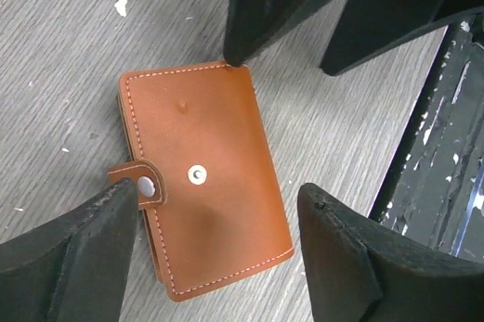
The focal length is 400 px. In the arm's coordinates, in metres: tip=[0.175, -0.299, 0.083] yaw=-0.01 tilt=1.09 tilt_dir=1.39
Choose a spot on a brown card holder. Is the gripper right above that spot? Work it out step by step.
Brown card holder: at (199, 169)
Spot straight below the gripper: (192, 195)
Gap right in the picture ≈ 0.003 m
Gap up in the picture ≈ 0.012 m
Picture right, in the arm's axes = (cos(yaw), sin(yaw)) = (cos(-0.01), sin(-0.01)) = (1.000, -0.010)
Picture up, in the arm's axes = (-sin(yaw), cos(yaw)) = (0.010, 1.000)
Move = gap right × picture right + gap up × picture up = 0.003 × (1.000, -0.010) + 0.012 × (0.010, 1.000) = (0.003, 0.012) m
Goal = tip + move = (0.175, -0.299) + (0.003, 0.012) = (0.178, -0.287) m
Length of the move = √(0.003² + 0.012²) = 0.012 m
Lined up (within 0.02 m)? 0.012 < 0.02, so yes
